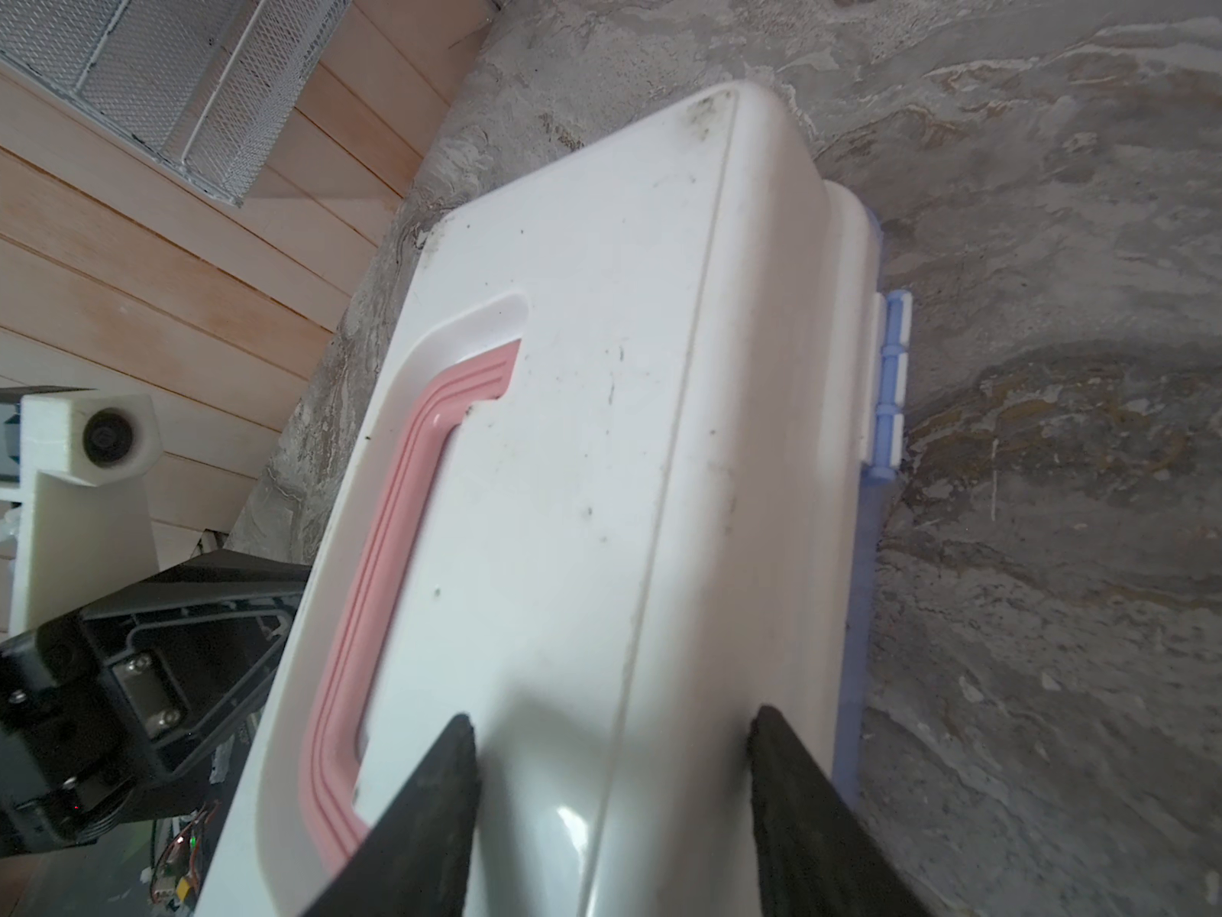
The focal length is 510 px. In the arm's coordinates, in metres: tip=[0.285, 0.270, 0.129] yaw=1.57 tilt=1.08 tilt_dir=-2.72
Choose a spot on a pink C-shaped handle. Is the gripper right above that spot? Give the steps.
Pink C-shaped handle: at (476, 380)
Where the gripper would land: (595, 742)
Error right in the image ≈ -0.036 m
Error up in the image ≈ 0.085 m
Image right, in the arm's axes = (cos(yaw), sin(yaw)) = (cos(1.57), sin(1.57)) = (0.001, 1.000)
Image up, in the arm's axes = (-sin(yaw), cos(yaw)) = (-1.000, 0.001)
Move = error right × image right + error up × image up = -0.036 × (0.001, 1.000) + 0.085 × (-1.000, 0.001) = (-0.085, -0.036) m
New position = tip + move = (0.285, 0.270) + (-0.085, -0.036) = (0.200, 0.234) m
Distance to move = √((-0.085)² + (-0.036)²) = 0.092 m
Lined up (within 0.02 m)? 0.092 ≥ 0.02, so no
